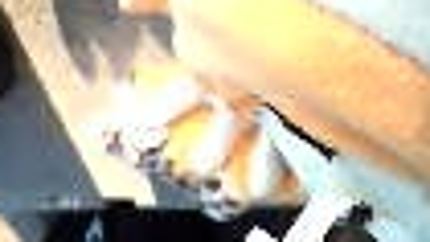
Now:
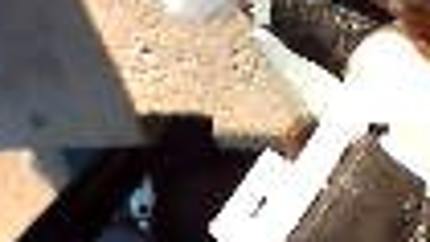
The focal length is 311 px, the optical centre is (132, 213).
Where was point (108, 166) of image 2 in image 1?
[74, 213]
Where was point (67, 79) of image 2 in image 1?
[70, 183]
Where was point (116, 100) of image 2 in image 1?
[93, 192]
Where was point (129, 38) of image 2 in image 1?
[100, 171]
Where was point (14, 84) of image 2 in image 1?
[40, 182]
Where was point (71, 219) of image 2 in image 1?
out of view
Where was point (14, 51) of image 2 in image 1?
[42, 168]
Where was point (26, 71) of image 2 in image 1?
[48, 177]
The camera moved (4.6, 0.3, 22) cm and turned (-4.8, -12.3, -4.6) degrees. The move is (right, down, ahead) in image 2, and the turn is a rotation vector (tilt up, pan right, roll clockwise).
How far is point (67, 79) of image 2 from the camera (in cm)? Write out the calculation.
In image 1: (70, 183)
Lens distortion: too large to triangulate
Depth by eye ~ 16.4 cm
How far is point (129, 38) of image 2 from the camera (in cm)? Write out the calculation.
In image 1: (100, 171)
Lens distortion: too large to triangulate
Depth by eye ~ 13.4 cm
